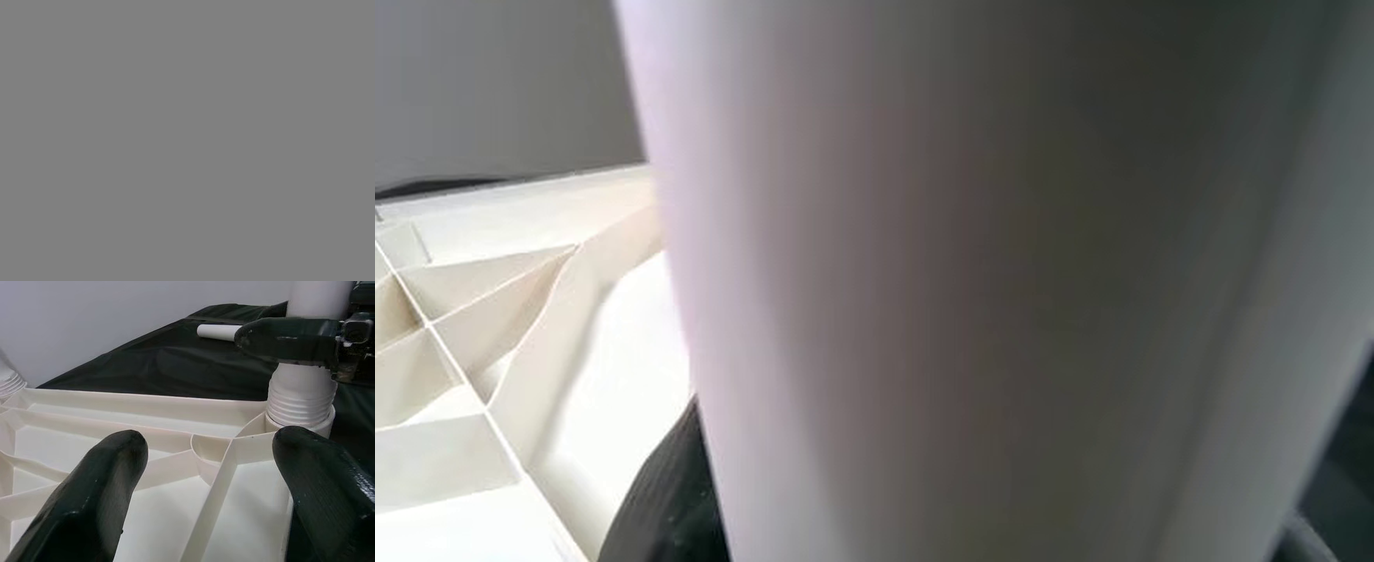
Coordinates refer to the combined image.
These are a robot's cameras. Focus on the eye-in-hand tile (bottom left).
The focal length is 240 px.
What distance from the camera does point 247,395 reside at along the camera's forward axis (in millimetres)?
293

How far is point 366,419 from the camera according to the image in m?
0.22

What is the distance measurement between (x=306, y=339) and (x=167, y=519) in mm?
150

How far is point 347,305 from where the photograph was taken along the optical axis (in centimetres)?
13.1

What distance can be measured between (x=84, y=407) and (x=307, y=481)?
31.8 cm

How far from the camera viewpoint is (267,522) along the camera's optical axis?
0.16 meters

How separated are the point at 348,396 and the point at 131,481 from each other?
257mm

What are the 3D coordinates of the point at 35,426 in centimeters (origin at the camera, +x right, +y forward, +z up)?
(-20.9, 32.8, -0.9)

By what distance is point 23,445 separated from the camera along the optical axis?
0.30 meters

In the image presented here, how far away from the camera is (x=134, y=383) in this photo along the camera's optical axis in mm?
379

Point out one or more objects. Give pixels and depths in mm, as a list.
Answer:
- corner socket [327,426]: 191 mm

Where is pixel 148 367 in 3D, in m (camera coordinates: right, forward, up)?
(-0.070, 0.419, 0.091)

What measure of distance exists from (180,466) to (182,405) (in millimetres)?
85

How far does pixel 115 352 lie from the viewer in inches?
20.07

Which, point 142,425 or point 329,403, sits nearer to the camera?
point 329,403

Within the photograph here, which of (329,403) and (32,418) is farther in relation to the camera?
(32,418)

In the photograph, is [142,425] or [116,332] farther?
[116,332]

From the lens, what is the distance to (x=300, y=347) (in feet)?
0.43
